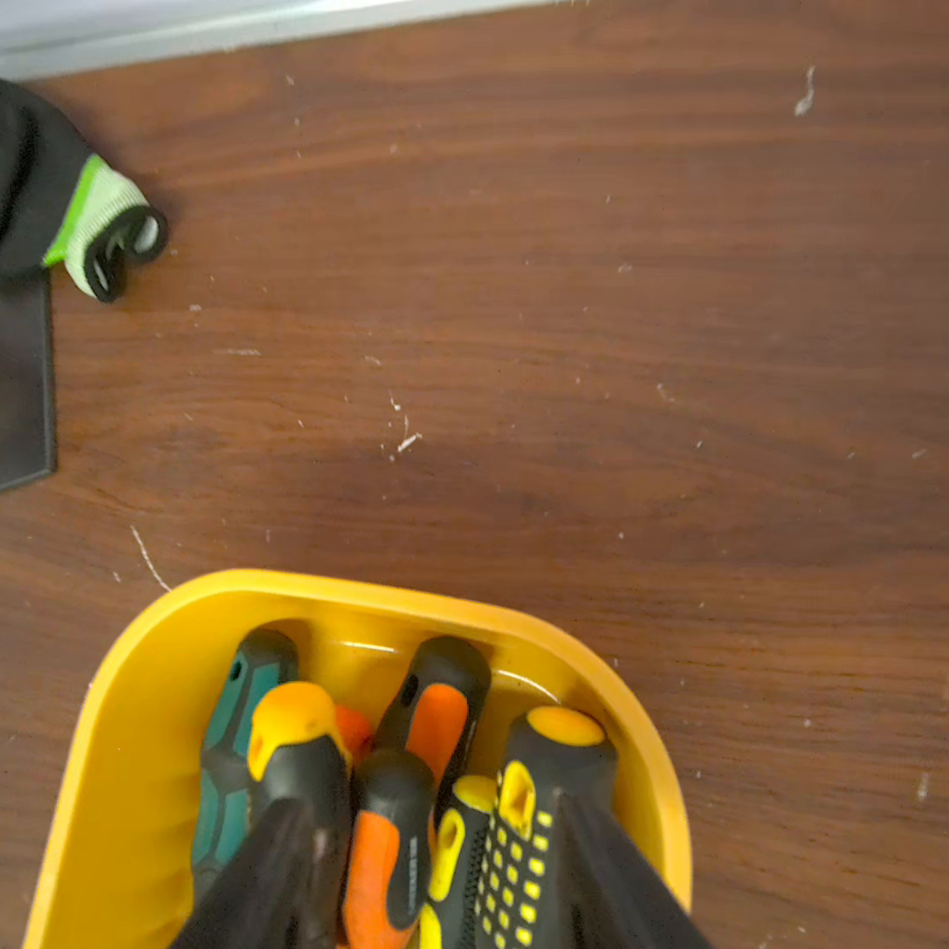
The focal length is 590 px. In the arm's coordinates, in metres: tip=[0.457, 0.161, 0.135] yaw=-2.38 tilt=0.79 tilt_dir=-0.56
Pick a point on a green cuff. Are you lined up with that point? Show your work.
Green cuff: at (94, 209)
Spot straight below the gripper: (474, 770)
Offset right in the picture ~ -0.178 m
Offset up in the picture ~ 0.224 m
Picture right, in the arm's axes = (cos(yaw), sin(yaw)) = (cos(-2.38), sin(-2.38)) = (-0.724, -0.690)
Picture up, in the arm's axes = (-sin(yaw), cos(yaw)) = (0.690, -0.724)
Move = offset right * picture right + offset up * picture up = -0.178 * (-0.724, -0.690) + 0.224 * (0.690, -0.724) = (0.283, -0.039) m
Goal = tip + move = (0.457, 0.161) + (0.283, -0.039) = (0.740, 0.122) m
Distance to move = sqrt(0.283**2 + (-0.039)**2) = 0.286 m
Lined up (within 0.02 m)? 0.286 >= 0.02, so no
